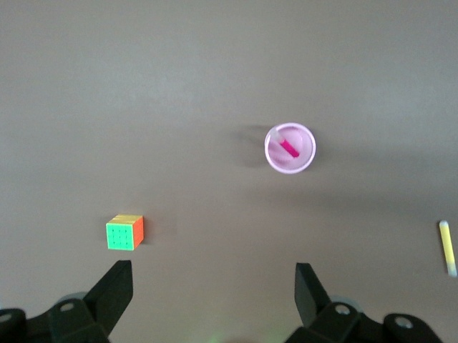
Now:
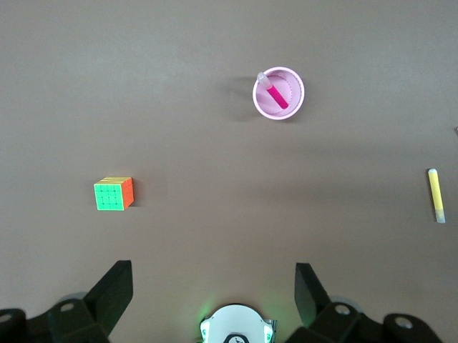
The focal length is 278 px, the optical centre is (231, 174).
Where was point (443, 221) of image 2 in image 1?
[455, 275]
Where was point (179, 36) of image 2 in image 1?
[195, 85]
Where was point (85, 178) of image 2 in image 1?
[97, 214]
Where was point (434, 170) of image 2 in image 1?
[445, 222]
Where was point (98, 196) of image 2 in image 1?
[109, 235]
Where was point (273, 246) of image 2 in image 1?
[279, 290]
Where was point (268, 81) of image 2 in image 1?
[280, 137]
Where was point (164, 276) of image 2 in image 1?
[169, 314]
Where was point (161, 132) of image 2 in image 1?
[173, 174]
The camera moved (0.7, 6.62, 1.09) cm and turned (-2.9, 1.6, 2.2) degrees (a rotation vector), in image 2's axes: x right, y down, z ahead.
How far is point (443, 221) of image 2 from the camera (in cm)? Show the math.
Match in image 1: (455, 275)
Lens distortion: small
Corrected for the turn = (455, 275) rotated by (2.9, -1.6, -2.2) degrees = (442, 249)
Disparity in y = 249 − 221 = 28 px
Pixels from centre = 249 − 174 = 75 px
Depth = (focal length × move down − pixels from centre × move ahead) ÷ disparity = (278 × 6.62 − 75 × 1.09) ÷ 28 = (1840.36 − 81.75) ÷ 28 = 1758.61 ÷ 28 = 62.8 cm
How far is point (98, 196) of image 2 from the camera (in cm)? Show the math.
Match in image 1: (109, 235)
Lens distortion: small
Corrected for the turn = (109, 235) rotated by (2.9, -1.6, -2.2) degrees = (103, 226)
Disparity in y = 226 − 196 = 30 px
Pixels from centre = 226 − 174 = 52 px
Depth = (focal length × move down − pixels from centre × move ahead) ÷ disparity = (278 × 6.62 − 52 × 1.09) ÷ 30 = (1840.36 − 56.68) ÷ 30 = 1783.68 ÷ 30 = 59.5 cm
